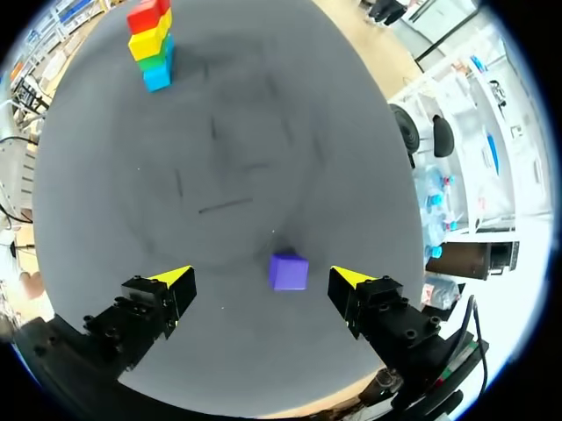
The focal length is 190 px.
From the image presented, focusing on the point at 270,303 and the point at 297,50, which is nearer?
the point at 270,303

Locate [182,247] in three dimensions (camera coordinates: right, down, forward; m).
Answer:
(-0.089, 0.045, 0.173)

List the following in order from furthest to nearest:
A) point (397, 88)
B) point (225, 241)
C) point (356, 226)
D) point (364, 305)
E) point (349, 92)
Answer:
point (397, 88) > point (349, 92) > point (356, 226) > point (225, 241) > point (364, 305)

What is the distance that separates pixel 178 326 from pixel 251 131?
243 millimetres

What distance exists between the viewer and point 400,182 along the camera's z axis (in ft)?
0.759

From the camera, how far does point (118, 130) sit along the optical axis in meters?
0.166

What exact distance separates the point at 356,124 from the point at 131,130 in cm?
30.1

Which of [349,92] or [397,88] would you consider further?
[397,88]

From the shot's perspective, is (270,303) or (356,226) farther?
(356,226)

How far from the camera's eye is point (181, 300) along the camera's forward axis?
0.268 ft

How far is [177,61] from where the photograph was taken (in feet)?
0.613

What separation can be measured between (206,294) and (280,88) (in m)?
0.264

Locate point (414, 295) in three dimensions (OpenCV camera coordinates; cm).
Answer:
(26.0, 16.3, 22.5)

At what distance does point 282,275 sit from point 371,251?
0.134 m

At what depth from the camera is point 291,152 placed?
20.3 centimetres

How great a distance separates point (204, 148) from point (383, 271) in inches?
11.02

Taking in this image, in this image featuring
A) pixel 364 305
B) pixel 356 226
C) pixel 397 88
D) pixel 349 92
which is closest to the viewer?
pixel 364 305

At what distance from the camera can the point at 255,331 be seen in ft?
0.586

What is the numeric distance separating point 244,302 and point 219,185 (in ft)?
0.419

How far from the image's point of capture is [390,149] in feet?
0.765

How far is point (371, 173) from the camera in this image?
22.1cm

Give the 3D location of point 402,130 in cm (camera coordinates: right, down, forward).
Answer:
(74.3, -41.2, 77.1)

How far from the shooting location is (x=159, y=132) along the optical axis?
17.7 cm
